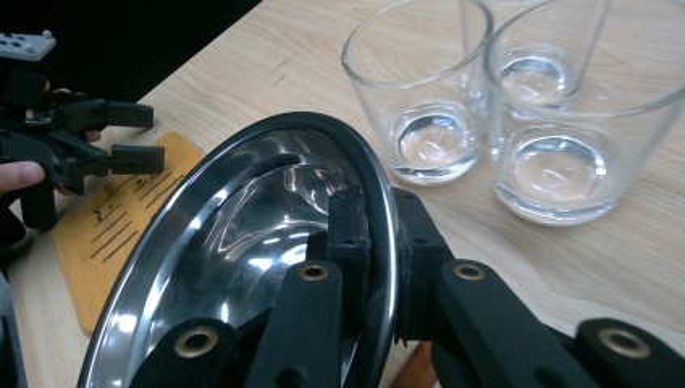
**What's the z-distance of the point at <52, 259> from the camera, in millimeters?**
301mm

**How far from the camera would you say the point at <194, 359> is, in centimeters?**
5.3cm

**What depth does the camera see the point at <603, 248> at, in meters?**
0.168m

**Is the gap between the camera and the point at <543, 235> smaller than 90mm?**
No

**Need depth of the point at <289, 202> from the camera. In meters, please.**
0.172m

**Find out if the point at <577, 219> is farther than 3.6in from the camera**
Yes

